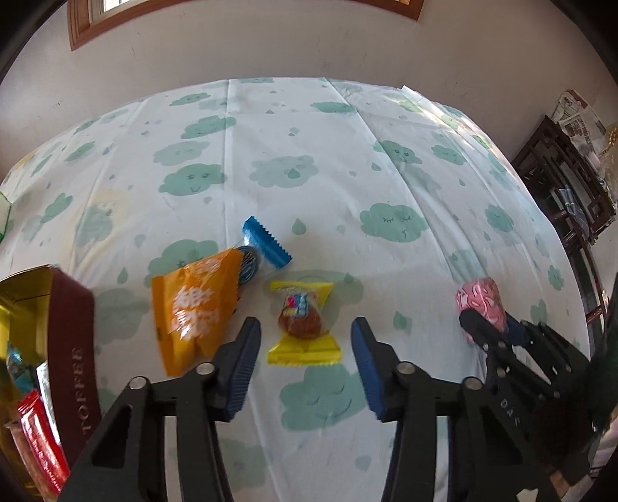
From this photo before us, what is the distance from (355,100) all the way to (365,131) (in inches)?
4.25

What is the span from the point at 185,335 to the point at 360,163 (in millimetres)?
225

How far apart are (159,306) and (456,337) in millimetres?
221

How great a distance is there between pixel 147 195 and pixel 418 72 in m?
1.32

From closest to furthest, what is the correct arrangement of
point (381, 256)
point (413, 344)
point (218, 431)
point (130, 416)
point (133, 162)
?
point (130, 416)
point (218, 431)
point (413, 344)
point (381, 256)
point (133, 162)

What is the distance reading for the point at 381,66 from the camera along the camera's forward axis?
0.80m

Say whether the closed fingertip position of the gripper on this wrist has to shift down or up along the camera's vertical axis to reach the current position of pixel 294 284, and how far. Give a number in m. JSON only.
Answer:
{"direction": "up", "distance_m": 0.020}

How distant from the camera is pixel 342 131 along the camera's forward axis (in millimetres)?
259

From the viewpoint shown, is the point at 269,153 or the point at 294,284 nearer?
the point at 294,284

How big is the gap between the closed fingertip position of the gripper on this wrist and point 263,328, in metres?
0.03

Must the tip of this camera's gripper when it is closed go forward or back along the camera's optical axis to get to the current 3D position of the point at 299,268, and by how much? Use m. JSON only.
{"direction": "forward", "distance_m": 0.039}

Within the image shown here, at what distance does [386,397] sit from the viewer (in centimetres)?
6.6

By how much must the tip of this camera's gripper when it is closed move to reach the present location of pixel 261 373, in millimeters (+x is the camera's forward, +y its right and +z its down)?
(3, -28, 34)

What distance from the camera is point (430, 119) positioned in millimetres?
333

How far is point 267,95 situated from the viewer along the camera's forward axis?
29.1 cm

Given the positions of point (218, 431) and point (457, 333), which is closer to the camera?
point (218, 431)

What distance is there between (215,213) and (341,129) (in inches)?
7.44

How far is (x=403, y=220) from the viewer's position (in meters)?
0.20

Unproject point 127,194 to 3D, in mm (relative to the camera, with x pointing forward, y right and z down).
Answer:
(182, -182, -69)

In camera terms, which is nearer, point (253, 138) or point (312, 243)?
point (312, 243)

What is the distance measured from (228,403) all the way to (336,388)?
90 millimetres

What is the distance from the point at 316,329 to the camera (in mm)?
134

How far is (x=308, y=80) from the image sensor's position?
339 mm

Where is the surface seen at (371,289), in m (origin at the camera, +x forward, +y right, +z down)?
(0.168, 0.047, 0.020)

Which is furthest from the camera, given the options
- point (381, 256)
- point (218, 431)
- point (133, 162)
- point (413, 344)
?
point (133, 162)

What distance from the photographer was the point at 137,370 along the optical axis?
0.390 feet

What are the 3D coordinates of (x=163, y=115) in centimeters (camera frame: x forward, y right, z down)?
(25.2, -21.1, -21.6)
